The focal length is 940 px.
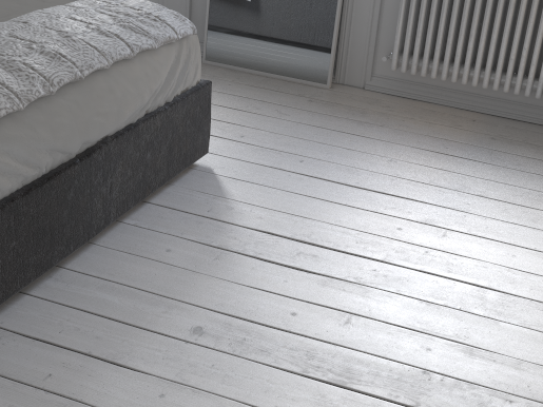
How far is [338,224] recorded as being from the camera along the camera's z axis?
3.16 meters

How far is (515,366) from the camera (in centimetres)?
245

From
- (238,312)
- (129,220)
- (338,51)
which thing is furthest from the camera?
(338,51)

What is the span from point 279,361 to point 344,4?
2.46 meters

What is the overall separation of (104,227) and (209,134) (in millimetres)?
749

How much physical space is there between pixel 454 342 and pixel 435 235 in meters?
0.66

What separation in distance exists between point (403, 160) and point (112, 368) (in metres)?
1.79

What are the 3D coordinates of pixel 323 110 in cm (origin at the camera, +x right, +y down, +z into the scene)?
(23, -41, 421)

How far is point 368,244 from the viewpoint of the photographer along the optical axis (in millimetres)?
3038

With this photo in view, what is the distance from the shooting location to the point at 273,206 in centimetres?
325

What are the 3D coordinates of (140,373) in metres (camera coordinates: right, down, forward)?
(-0.32, 0.42, 2.30)

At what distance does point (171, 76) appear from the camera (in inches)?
122

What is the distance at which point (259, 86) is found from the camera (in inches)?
174

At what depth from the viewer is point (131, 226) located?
302cm

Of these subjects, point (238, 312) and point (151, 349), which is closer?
point (151, 349)

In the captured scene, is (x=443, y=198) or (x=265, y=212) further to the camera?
(x=443, y=198)

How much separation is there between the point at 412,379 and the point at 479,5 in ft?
7.32

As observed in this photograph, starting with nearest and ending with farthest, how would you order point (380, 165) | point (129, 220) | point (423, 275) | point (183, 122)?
point (423, 275) < point (129, 220) < point (183, 122) < point (380, 165)

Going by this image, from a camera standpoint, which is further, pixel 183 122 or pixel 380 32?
pixel 380 32

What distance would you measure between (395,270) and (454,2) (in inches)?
66.7

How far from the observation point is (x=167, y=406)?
2.19m

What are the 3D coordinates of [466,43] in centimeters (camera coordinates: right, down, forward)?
(89, -72, 429)

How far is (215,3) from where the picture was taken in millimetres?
4588
